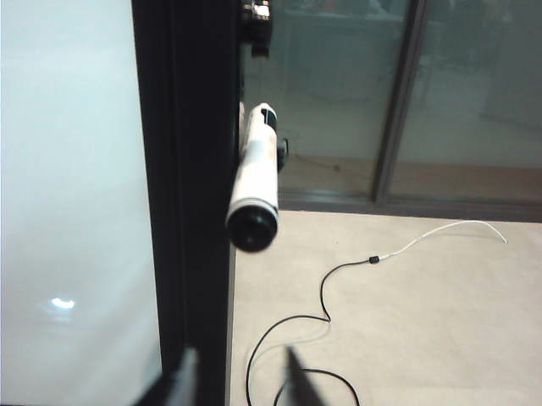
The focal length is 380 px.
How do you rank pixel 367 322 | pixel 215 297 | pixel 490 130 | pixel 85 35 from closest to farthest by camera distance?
1. pixel 85 35
2. pixel 215 297
3. pixel 367 322
4. pixel 490 130

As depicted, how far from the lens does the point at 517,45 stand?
4.837 feet

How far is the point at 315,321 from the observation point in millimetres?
1249

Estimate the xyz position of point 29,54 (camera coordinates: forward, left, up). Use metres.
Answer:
(0.138, 0.088, 0.053)

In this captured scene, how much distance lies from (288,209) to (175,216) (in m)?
1.67

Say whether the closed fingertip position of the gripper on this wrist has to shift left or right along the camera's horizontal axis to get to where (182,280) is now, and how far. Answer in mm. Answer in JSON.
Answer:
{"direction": "left", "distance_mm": 33}

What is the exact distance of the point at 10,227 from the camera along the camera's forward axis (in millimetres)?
171

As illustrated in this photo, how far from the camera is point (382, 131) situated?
1.66 m

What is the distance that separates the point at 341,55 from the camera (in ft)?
4.92

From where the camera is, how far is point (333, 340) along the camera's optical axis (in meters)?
1.19

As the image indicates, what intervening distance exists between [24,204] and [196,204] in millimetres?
78

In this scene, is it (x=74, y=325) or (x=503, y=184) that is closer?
(x=74, y=325)

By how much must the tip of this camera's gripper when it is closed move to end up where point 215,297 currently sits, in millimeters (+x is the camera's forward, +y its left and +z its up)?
(77, 18, -6)

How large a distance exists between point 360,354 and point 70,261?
1.11 m

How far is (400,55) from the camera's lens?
1.49 meters

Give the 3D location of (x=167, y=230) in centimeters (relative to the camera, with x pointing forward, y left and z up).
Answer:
(16.6, 4.7, -1.2)

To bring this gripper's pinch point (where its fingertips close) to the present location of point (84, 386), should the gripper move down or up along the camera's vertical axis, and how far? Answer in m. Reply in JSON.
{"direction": "down", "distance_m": 0.069}

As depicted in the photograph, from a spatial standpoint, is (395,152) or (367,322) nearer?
(367,322)

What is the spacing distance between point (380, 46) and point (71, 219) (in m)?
1.53

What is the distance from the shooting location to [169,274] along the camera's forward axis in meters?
0.18

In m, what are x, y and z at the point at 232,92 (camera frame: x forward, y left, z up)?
(0.132, 0.015, 0.037)

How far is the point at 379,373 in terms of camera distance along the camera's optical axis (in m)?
1.09

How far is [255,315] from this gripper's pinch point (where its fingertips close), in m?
1.21

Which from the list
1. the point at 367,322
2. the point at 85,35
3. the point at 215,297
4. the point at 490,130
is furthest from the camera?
the point at 490,130

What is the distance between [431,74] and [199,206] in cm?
160.1

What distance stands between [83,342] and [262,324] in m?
1.06

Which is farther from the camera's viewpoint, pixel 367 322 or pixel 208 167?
pixel 367 322
